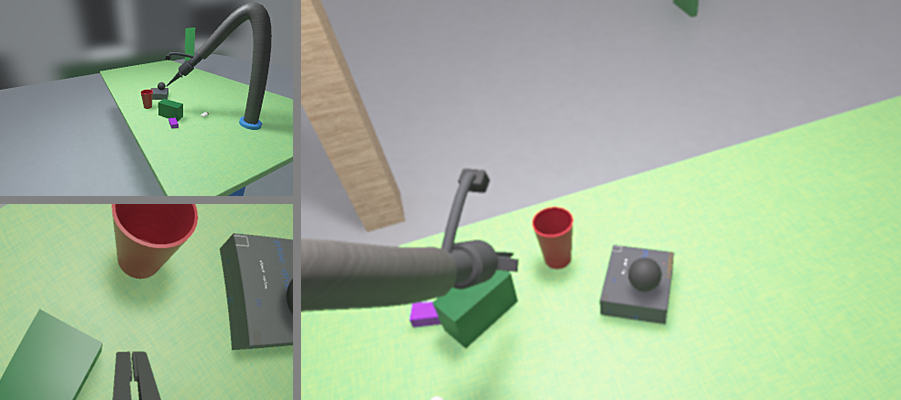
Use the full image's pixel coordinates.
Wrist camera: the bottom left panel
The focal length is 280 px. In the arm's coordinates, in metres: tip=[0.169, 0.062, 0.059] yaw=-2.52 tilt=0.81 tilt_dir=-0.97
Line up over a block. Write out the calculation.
Block: at (38, 390)
Where the gripper would land if lowered vertically: (114, 364)
Gap right in the picture: about -0.065 m
Gap up in the picture: about -0.025 m
Picture right, in the arm's axes = (cos(yaw), sin(yaw)) = (cos(-2.52), sin(-2.52)) = (-0.813, -0.582)
Picture up, in the arm's axes = (-sin(yaw), cos(yaw)) = (0.582, -0.813)
Move = gap right * picture right + gap up * picture up = -0.065 * (-0.813, -0.582) + (-0.025) * (0.582, -0.813) = (0.038, 0.058) m
New position = tip + move = (0.169, 0.062) + (0.038, 0.058) = (0.207, 0.120) m
Length of the move = sqrt(0.038^2 + 0.058^2) = 0.069 m
Already lined up (within 0.02 m)? 0.069 >= 0.02, so no
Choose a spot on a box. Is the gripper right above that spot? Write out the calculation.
Box: at (264, 291)
Where the gripper would land if lowered vertically: (114, 364)
Gap right in the picture: about 0.162 m
Gap up in the picture: about 0.071 m
Picture right, in the arm's axes = (cos(yaw), sin(yaw)) = (cos(-2.52), sin(-2.52)) = (-0.813, -0.582)
Picture up, in the arm's axes = (-sin(yaw), cos(yaw)) = (0.582, -0.813)
Move = gap right * picture right + gap up * picture up = 0.162 * (-0.813, -0.582) + 0.071 * (0.582, -0.813) = (-0.090, -0.152) m
New position = tip + move = (0.169, 0.062) + (-0.090, -0.152) = (0.079, -0.090) m
Length of the move = sqrt((-0.090)^2 + (-0.152)^2) = 0.177 m
Lined up (within 0.02 m)? 0.177 >= 0.02, so no
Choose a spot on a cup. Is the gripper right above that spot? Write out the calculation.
Cup: at (151, 222)
Where the gripper would land if lowered vertically: (114, 364)
Gap right in the picture: about 0.039 m
Gap up in the picture: about 0.148 m
Picture right, in the arm's axes = (cos(yaw), sin(yaw)) = (cos(-2.52), sin(-2.52)) = (-0.813, -0.582)
Picture up, in the arm's axes = (-sin(yaw), cos(yaw)) = (0.582, -0.813)
Move = gap right * picture right + gap up * picture up = 0.039 * (-0.813, -0.582) + 0.148 * (0.582, -0.813) = (0.054, -0.143) m
New position = tip + move = (0.169, 0.062) + (0.054, -0.143) = (0.223, -0.081) m
Length of the move = sqrt(0.054^2 + (-0.143)^2) = 0.153 m
Lined up (within 0.02 m)? 0.153 >= 0.02, so no
